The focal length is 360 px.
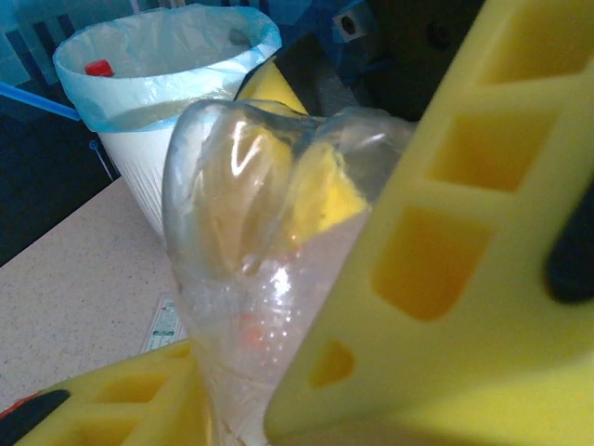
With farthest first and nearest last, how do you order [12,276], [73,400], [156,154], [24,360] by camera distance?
[12,276] > [24,360] > [156,154] > [73,400]

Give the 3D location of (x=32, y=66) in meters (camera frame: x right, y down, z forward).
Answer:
(-0.413, -0.244, 0.559)

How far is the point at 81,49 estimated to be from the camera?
18.14 inches

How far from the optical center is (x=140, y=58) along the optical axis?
1.752 feet

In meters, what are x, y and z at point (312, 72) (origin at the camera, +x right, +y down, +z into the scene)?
(0.005, -0.048, 0.114)

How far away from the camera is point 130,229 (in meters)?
0.635

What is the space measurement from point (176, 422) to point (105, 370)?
0.018 m

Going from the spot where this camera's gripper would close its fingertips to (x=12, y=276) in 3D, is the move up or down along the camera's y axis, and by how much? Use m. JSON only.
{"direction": "down", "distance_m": 0.052}

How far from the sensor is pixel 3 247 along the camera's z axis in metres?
0.586

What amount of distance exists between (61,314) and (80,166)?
29.2 centimetres

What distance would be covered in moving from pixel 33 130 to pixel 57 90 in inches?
3.07

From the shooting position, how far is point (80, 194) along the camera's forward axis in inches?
27.06

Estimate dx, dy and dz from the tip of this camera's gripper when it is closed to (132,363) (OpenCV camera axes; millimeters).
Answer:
(-35, -5, -20)

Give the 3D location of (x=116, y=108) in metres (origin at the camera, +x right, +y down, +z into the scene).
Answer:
(-0.188, -0.119, 0.373)

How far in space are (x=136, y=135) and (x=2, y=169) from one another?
0.323 metres

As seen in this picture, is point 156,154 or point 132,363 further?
point 156,154

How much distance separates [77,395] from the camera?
0.062 metres

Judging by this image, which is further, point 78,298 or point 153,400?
point 78,298

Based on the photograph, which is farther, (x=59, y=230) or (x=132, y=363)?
(x=59, y=230)

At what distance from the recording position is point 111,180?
2.436ft

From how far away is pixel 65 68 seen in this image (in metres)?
0.405

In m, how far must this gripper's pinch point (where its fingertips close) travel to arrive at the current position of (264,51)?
0.382

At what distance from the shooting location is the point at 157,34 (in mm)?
536

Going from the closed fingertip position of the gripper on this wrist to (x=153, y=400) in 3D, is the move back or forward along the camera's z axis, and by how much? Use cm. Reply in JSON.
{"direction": "back", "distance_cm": 3.2}

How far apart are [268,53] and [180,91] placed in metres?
0.111

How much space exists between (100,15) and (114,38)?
0.623 feet

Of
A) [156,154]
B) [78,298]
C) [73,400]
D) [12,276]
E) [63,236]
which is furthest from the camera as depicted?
[63,236]
